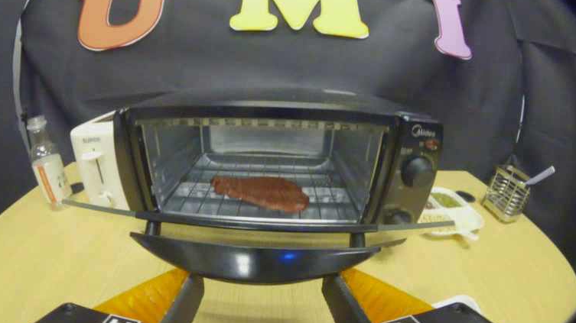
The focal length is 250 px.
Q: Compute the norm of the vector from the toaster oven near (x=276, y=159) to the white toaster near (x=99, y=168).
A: Estimated: 12.0 inches.
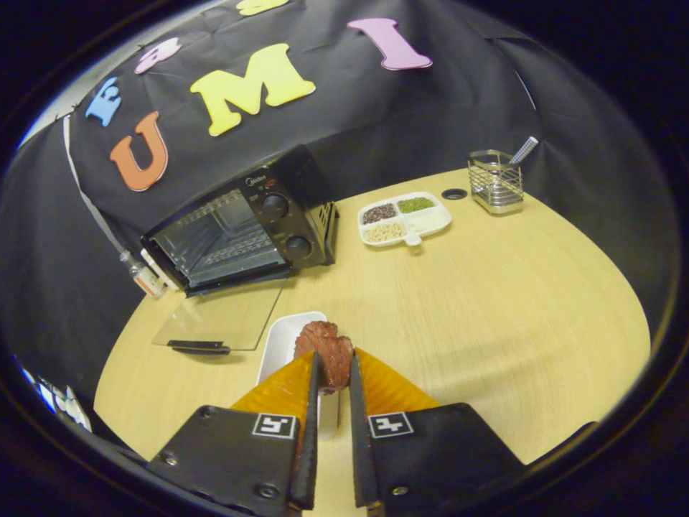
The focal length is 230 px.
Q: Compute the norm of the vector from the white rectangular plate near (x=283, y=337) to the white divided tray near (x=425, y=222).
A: Estimated: 11.8 inches.
